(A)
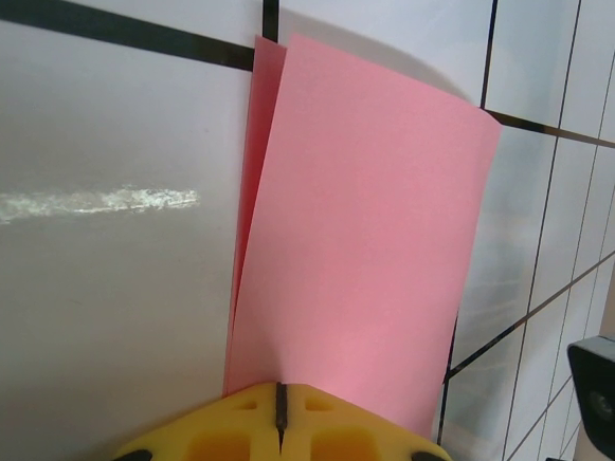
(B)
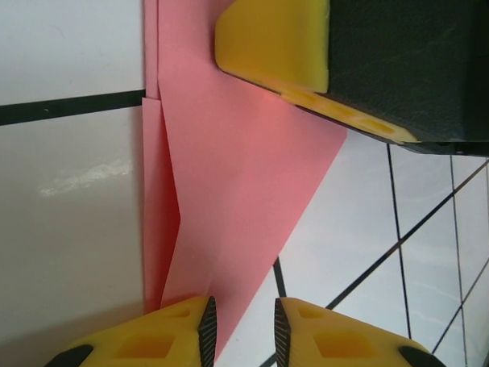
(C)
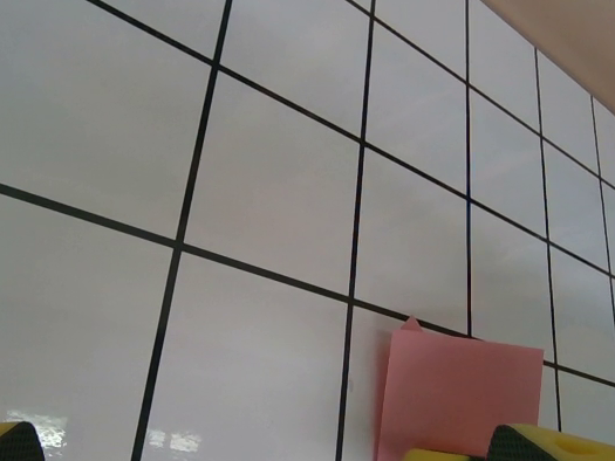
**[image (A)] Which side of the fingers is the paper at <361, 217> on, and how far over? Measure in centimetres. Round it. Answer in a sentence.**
In the left-right direction, the paper at <361, 217> is displaced from the claw by 2 centimeters to the right.

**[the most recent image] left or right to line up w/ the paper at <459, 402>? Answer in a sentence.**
Measured against the claw, the paper at <459, 402> lies right.

